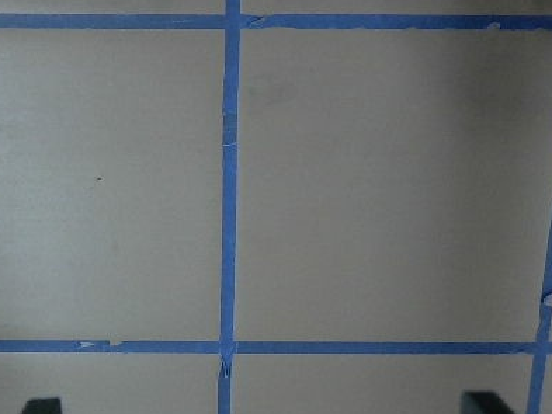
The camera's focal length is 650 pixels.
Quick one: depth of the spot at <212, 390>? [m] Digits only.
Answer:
0.505
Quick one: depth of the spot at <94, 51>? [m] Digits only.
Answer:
0.430
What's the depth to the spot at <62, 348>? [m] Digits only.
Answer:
0.484
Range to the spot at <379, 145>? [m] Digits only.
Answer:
0.466
